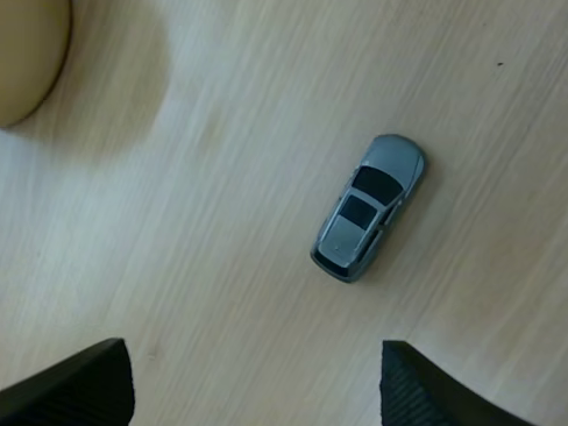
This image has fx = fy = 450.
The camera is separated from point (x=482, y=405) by 77 millimeters.
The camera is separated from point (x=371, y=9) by 212 millimeters.
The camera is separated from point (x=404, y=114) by 201 millimeters.
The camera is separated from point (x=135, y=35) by 280 millimeters.
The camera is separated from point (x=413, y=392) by 88 millimeters.
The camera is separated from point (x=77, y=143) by 298 millimeters.
